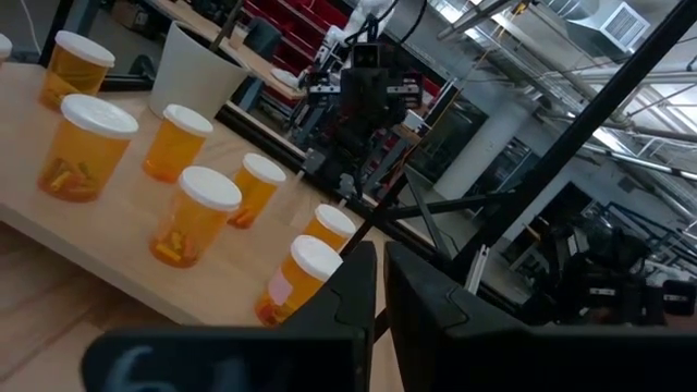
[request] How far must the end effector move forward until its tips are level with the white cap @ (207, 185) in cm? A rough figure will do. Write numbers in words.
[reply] fourteen centimetres
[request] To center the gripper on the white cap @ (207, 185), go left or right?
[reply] left
